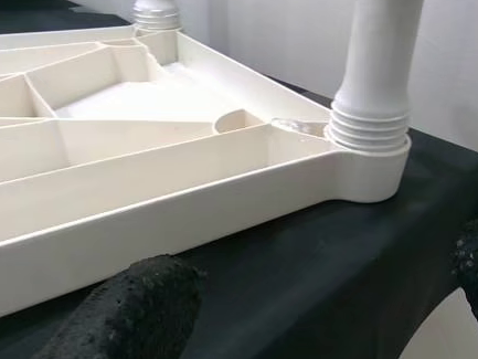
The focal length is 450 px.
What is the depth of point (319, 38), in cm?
54.0
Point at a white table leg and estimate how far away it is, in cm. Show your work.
Pixel: (370, 106)
Opposite edges: (349, 50), (411, 61)
Span in the image = √((411 − 349)² + (61 − 50)²) = 63 px
Physical span ≈ 3.9 cm
Depth = focal length × physical span ÷ span in the image = 450 × 3.9 ÷ 63 = 27.9 cm
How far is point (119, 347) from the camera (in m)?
0.065
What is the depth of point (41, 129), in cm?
28.8
